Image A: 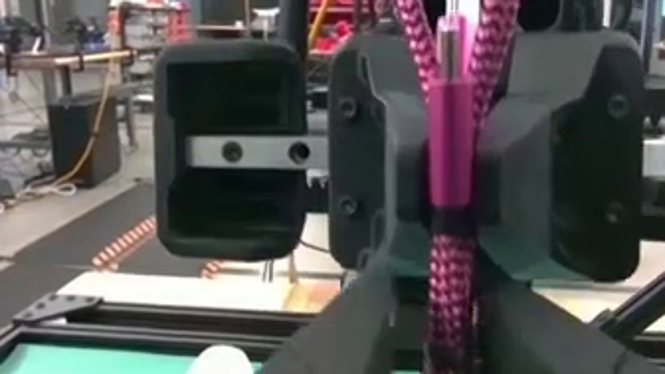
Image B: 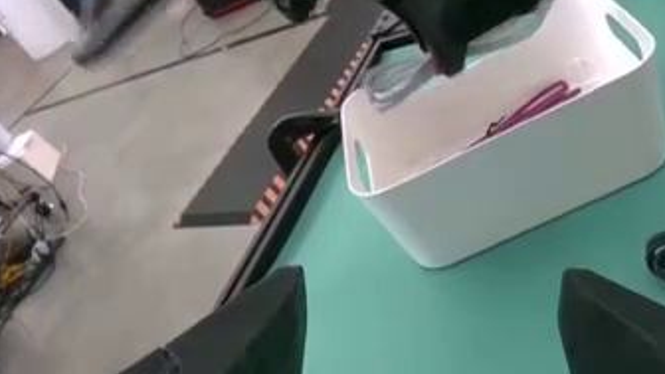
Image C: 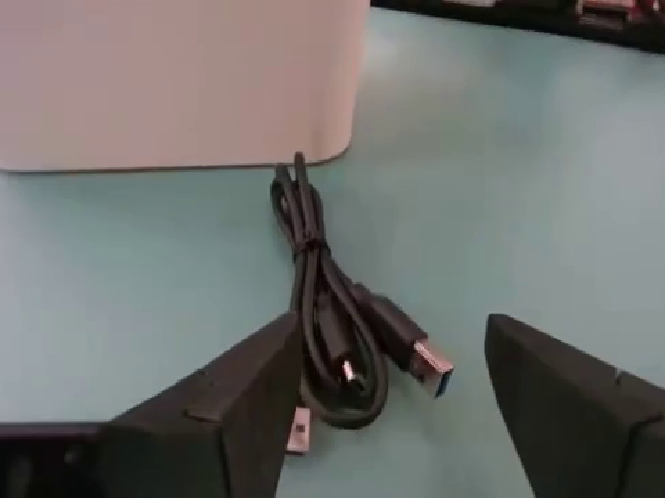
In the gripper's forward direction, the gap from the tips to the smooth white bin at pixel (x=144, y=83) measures 10 cm.
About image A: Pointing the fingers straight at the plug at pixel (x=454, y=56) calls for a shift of 0 cm to the right and 4 cm up.
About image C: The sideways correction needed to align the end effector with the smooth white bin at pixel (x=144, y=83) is 10 cm to the left.
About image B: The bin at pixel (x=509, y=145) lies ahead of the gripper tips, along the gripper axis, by 25 cm.
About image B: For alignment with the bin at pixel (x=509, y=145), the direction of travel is right.
